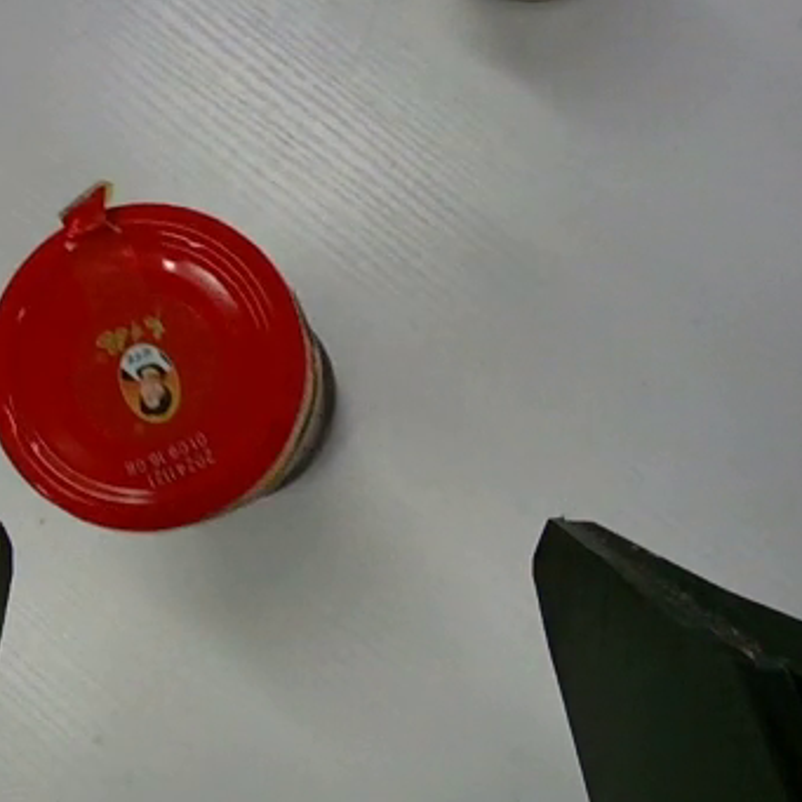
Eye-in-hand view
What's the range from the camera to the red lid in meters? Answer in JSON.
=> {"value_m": 0.181}
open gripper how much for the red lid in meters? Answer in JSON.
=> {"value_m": 0.064}
